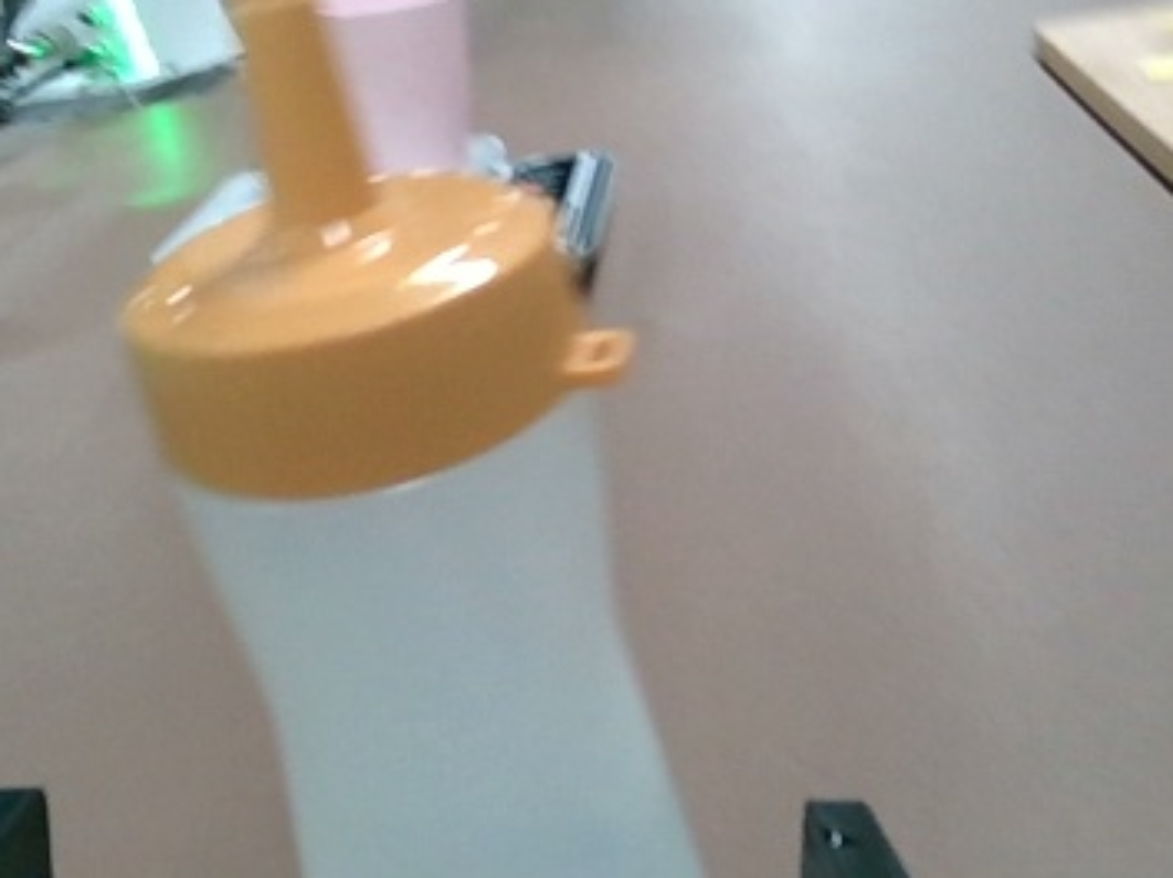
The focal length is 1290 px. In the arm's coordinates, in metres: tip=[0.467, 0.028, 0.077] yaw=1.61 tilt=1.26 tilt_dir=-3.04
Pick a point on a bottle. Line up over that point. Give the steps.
Bottle: pixel (369, 359)
Going straight down, the gripper lands at: (437, 823)
Offset right in the image ≈ 0.009 m, after correcting for the viewing angle (in raw pixels, the point is left of the landing spot)
Offset up in the image ≈ -0.009 m, after correcting for the viewing angle (in raw pixels, the point is above the landing spot)
Image right, in the arm's axes = (cos(yaw), sin(yaw)) = (cos(1.61), sin(1.61)) = (-0.039, 0.999)
Image up, in the arm's axes = (-sin(yaw), cos(yaw)) = (-0.999, -0.039)
Move = offset right * image right + offset up * image up = 0.009 * (-0.039, 0.999) + (-0.009) * (-0.999, -0.039) = (0.009, 0.009) m
Goal = tip + move = (0.467, 0.028) + (0.009, 0.009) = (0.476, 0.037) m
Distance to move = sqrt(0.009^2 + 0.009^2) = 0.013 m
Lined up before the move (within 0.02 m)? 0.013 < 0.02, so yes
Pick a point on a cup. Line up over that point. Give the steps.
Cup: pixel (399, 34)
Going straight down, the gripper lands at: (437, 823)
Offset right in the image ≈ -0.034 m
Offset up in the image ≈ 0.436 m
Image right, in the arm's axes = (cos(yaw), sin(yaw)) = (cos(1.61), sin(1.61)) = (-0.039, 0.999)
Image up, in the arm's axes = (-sin(yaw), cos(yaw)) = (-0.999, -0.039)
Move = offset right * image right + offset up * image up = -0.034 * (-0.039, 0.999) + 0.436 * (-0.999, -0.039) = (-0.434, -0.051) m
Goal = tip + move = (0.467, 0.028) + (-0.434, -0.051) = (0.033, -0.023) m
Distance to move = sqrt((-0.434)^2 + (-0.051)^2) = 0.437 m
Lined up before the move (within 0.02 m)? 0.437 >= 0.02, so no
